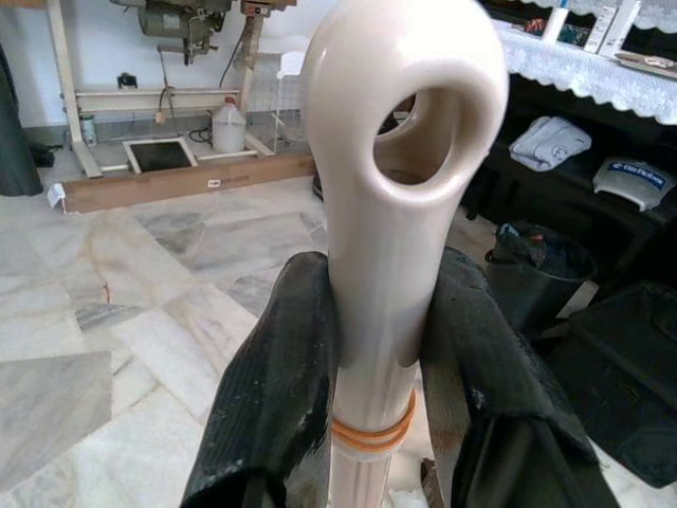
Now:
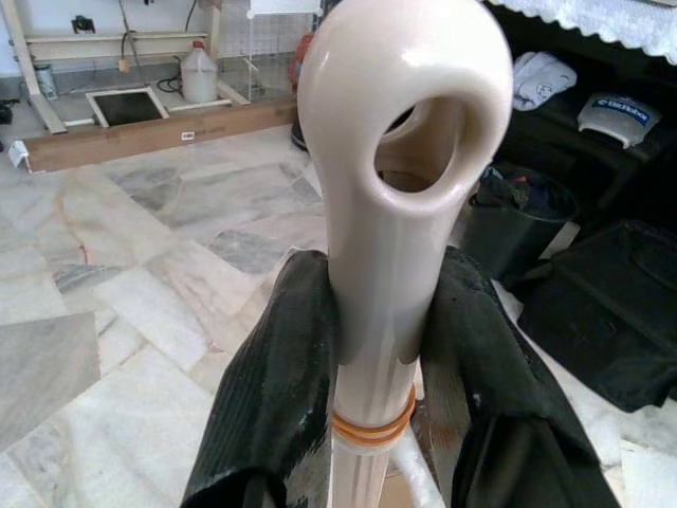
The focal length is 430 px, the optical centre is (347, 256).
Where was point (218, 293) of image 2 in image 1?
[233, 338]
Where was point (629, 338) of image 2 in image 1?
[653, 405]
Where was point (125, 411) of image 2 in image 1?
[132, 454]
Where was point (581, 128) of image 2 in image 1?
[596, 190]
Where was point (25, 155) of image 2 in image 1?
[62, 196]
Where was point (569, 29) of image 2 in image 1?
[583, 97]
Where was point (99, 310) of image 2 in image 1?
[117, 350]
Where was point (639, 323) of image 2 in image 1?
[663, 390]
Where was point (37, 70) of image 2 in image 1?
[82, 120]
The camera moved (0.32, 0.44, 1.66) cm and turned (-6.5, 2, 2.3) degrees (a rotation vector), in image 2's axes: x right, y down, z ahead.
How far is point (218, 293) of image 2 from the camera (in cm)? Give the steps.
Match in image 1: (233, 338)
Lens distortion: small
With the camera's turn undone = (233, 338) rotated by (6.5, -2, -2.3) degrees = (221, 294)
Parallax in x = 221 - 218 = 3 px, too small to triangulate
Depth: about 110.1 cm
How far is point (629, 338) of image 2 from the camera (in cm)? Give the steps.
Match in image 1: (653, 405)
Lens distortion: small
With the camera's turn undone = (653, 405) rotated by (6.5, -2, -2.3) degrees = (627, 338)
Parallax in x = 627 - 629 = -2 px, too small to triangulate
Depth: about 96.8 cm
